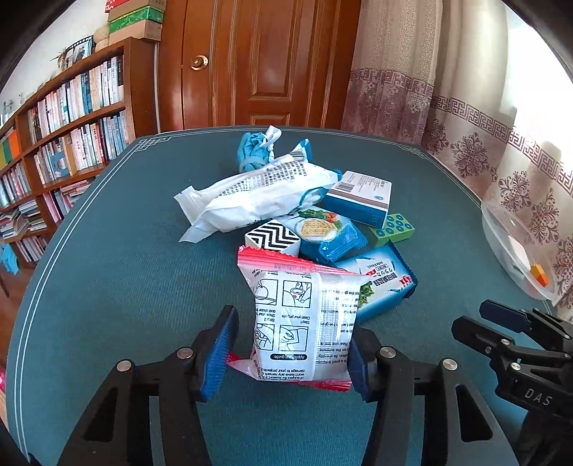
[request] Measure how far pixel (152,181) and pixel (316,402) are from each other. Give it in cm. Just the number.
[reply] 32.2
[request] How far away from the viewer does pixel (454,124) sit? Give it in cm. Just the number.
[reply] 40.0
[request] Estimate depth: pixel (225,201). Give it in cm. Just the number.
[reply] 14.9
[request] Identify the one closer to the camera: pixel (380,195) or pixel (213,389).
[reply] pixel (213,389)
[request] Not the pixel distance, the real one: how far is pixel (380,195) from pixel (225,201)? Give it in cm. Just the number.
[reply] 16.1
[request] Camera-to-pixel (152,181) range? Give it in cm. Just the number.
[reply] 26.0
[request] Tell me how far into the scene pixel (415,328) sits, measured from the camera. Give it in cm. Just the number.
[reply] 14.9
